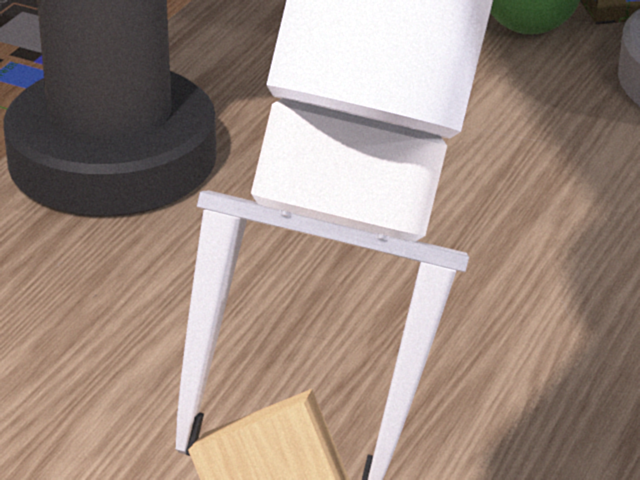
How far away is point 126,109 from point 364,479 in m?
0.427

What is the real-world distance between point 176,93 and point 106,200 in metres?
0.091

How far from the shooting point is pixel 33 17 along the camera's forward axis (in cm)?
283.6

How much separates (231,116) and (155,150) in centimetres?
10.8

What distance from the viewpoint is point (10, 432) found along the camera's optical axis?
2.835 ft

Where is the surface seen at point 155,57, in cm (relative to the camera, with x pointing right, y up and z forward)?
(-9.1, 10.1, 100.0)

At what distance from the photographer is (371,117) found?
23.60 inches

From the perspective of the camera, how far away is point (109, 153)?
100.3cm

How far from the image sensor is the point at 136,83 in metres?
0.997

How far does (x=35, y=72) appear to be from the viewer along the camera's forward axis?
8.842ft

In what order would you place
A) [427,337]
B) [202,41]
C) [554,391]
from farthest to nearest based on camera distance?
[202,41], [554,391], [427,337]

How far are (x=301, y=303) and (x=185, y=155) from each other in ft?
0.396

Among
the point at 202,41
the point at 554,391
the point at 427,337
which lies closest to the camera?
the point at 427,337

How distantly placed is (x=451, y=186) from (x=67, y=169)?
8.67 inches

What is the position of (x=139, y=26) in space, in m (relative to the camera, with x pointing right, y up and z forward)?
(-0.098, 0.116, 0.978)

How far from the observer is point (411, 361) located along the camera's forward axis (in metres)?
0.613

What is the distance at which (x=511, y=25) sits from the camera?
3.849 ft

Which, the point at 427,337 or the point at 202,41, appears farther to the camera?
the point at 202,41

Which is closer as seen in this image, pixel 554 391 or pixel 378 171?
pixel 378 171

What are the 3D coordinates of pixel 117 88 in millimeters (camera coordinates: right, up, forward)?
(-111, 83, 993)

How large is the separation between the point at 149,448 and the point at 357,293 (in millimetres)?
160

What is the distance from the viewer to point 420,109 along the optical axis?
1.958 feet
